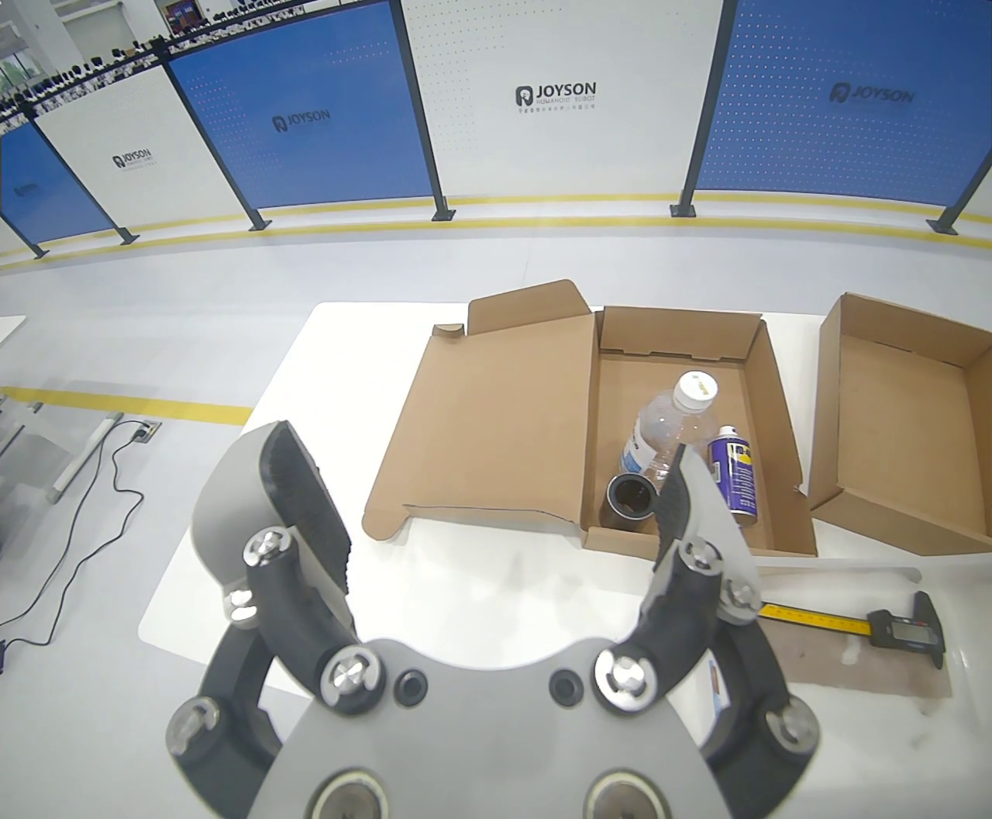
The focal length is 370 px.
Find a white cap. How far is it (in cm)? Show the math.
Pixel: (697, 388)
Edges: (684, 410), (705, 373)
Span in the image = √((705 - 684)² + (410 - 373)²) = 43 px
Physical span ≈ 3.4 cm
Depth = focal length · physical span / span in the image = 370 · 3.4 / 43 = 29.3 cm
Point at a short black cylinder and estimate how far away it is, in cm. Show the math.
Pixel: (628, 504)
Edges: (622, 529), (635, 473)
Span in the image = √((635 - 622)² + (529 - 473)²) = 57 px
Physical span ≈ 5.7 cm
Depth = focal length · physical span / span in the image = 370 · 5.7 / 57 = 37.0 cm
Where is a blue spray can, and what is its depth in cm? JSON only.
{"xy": [731, 464], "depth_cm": 39.7}
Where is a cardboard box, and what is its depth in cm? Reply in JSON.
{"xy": [521, 408], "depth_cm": 47.3}
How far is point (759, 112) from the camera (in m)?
1.683
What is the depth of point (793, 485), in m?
0.369
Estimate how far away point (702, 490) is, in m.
0.101
